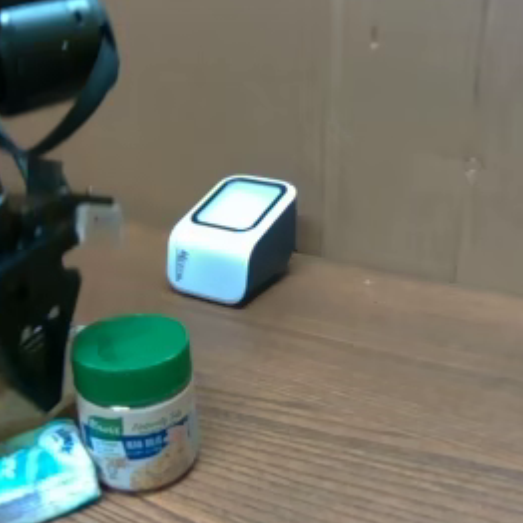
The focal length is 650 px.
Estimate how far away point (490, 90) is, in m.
0.573
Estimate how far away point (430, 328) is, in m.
0.561
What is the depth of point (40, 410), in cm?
36.9
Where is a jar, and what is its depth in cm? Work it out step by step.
Position in the image: (132, 350)
Edge pixels: (126, 315), (145, 490)
Apparent size = √((145 - 126)² + (490 - 315)²) = 176 px
Real size ≈ 10.1 cm
Depth = focal length · real size / apparent size = 650 · 10.1 / 176 = 37.3 cm
